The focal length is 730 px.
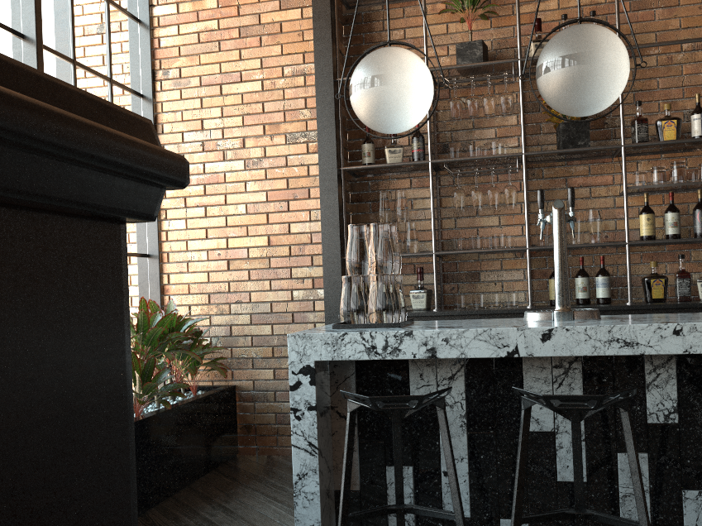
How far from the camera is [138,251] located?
4.79 meters

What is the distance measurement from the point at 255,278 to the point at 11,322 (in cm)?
448

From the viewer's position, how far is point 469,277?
4.87 metres

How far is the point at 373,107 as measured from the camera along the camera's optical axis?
2861 mm

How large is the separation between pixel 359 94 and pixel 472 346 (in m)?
1.08

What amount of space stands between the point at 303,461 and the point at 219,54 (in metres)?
3.11

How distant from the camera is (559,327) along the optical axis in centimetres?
248

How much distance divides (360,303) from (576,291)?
2119 mm

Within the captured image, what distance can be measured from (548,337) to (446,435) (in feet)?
1.58

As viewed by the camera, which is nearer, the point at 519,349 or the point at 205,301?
the point at 519,349

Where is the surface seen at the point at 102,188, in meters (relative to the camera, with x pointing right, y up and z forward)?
(-0.12, 0.04, 0.36)

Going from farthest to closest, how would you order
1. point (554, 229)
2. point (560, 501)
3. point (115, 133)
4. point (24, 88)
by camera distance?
point (554, 229) > point (560, 501) > point (115, 133) > point (24, 88)

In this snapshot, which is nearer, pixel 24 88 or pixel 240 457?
pixel 24 88

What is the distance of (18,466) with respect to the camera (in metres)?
0.31

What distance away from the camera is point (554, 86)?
274 cm

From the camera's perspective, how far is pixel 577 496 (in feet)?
8.01

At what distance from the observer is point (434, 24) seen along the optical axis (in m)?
4.97

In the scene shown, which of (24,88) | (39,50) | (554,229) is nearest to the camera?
(24,88)

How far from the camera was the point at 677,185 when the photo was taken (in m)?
4.27

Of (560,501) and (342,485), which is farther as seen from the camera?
(560,501)

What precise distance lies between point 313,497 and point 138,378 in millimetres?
1405

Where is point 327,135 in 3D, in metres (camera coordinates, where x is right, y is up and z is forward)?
(-0.15, 0.81, 4.67)

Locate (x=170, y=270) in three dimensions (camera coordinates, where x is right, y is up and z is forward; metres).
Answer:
(-1.21, -0.05, 4.90)
